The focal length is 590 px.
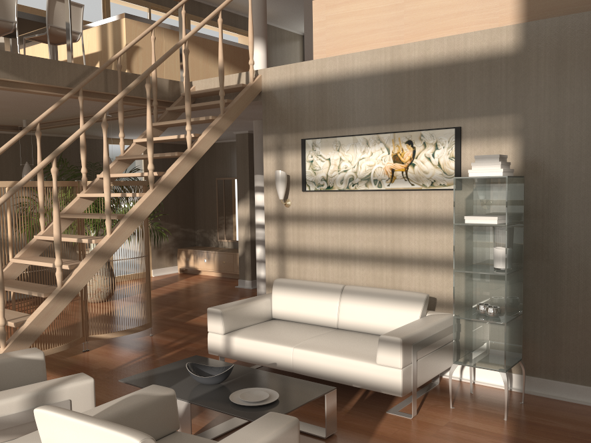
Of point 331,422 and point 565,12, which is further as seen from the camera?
point 565,12

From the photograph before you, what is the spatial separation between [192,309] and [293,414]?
3.77 meters

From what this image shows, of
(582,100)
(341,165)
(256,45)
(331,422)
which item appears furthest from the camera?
(256,45)

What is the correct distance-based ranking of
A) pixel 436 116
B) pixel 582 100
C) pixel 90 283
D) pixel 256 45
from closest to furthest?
pixel 582 100 < pixel 436 116 < pixel 256 45 < pixel 90 283

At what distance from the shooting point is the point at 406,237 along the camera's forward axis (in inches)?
194

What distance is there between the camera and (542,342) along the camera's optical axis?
14.2ft

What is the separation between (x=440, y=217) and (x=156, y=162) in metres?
6.88

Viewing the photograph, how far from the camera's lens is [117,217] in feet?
14.9

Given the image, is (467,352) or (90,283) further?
(90,283)

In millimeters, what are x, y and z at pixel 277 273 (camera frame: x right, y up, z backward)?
(-180, -514, -5790)

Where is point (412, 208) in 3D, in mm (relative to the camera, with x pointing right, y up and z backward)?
(968, 107, -4877)

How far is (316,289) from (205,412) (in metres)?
1.42

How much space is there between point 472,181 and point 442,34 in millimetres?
1375

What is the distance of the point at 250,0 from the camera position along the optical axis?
5.64m

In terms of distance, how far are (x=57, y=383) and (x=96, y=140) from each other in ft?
23.5

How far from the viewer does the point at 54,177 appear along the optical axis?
13.4 ft

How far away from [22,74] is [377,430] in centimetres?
399

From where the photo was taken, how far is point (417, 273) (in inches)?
192

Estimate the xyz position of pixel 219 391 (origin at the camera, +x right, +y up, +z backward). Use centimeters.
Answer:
(-47, -105, -363)

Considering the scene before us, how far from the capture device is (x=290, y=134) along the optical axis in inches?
220

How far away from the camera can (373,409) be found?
409cm

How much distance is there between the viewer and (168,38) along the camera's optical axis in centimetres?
750

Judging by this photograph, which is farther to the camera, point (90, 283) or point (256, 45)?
point (90, 283)
